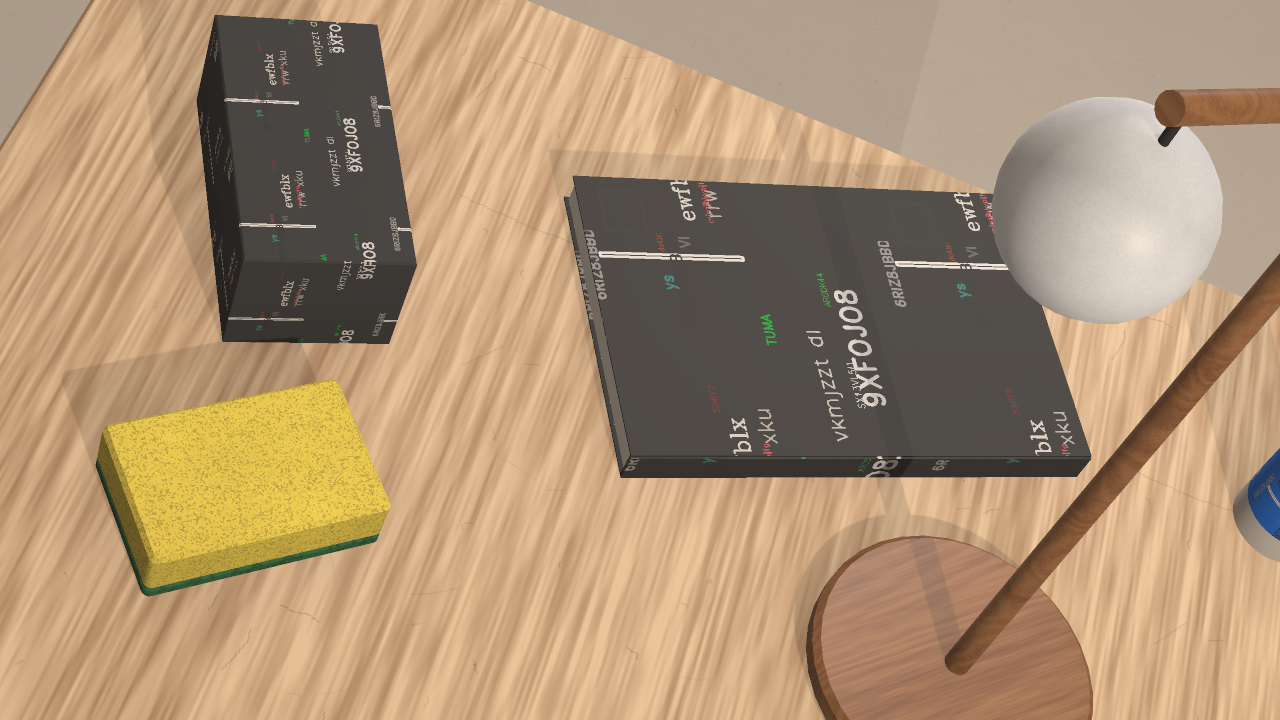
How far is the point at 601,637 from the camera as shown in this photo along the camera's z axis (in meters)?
1.001

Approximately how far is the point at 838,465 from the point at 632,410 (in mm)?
101

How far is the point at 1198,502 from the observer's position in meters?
1.144

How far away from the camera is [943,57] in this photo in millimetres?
2647

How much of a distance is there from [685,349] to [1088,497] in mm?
234

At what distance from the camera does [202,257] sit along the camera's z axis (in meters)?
1.055

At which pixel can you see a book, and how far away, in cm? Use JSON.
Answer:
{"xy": [815, 334], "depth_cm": 111.1}

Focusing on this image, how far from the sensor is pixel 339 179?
3.359ft

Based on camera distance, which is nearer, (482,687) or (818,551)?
(482,687)

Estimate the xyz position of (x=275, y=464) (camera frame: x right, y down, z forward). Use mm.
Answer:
(-151, 43, 969)

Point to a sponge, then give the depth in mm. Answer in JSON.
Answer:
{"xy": [240, 486], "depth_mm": 958}

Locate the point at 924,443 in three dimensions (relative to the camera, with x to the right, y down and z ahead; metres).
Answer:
(0.133, 0.039, 1.092)

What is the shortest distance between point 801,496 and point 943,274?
0.502ft

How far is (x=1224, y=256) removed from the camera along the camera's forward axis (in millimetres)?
2594

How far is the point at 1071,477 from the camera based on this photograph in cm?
112.9

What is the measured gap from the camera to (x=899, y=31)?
265.0 centimetres

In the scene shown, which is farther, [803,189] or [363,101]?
[803,189]

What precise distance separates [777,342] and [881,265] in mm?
81

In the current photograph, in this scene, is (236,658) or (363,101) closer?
(236,658)
